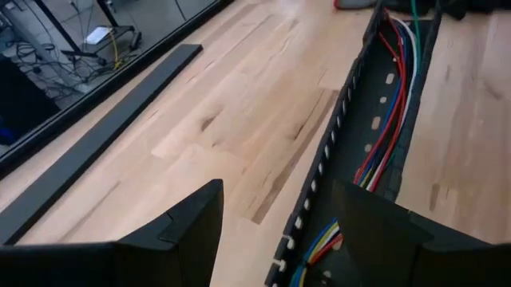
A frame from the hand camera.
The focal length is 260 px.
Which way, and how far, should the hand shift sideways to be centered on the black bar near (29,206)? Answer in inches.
10.1 in to the left.
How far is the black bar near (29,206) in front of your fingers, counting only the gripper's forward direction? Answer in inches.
Around 5.5 in.
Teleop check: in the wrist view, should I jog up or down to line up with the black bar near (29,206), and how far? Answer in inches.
3.9 in down.
